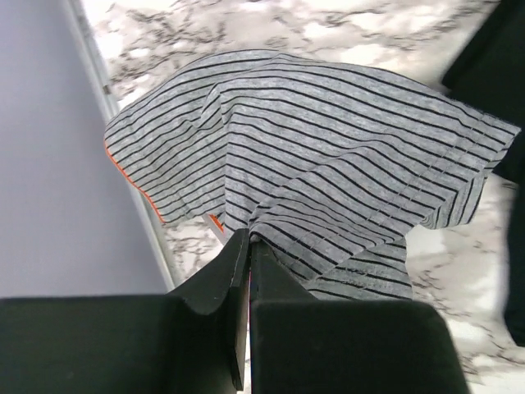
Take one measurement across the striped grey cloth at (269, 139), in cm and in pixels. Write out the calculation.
Actual size ≈ 19.7 cm
Opposite edges: (159, 86), (446, 226)
Size in pixels = √((446 - 159)² + (226 - 86)²) = 319 px
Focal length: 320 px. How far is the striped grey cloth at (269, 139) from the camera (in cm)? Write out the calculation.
Depth = focal length · actual size / size in pixels = 320 · 19.7 / 319 = 19.8 cm
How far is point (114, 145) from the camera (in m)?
0.214
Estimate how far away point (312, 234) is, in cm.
15.1
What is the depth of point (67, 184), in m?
0.270
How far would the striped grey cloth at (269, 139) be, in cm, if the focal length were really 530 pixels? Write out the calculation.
Depth = focal length · actual size / size in pixels = 530 · 19.7 / 319 = 32.7 cm
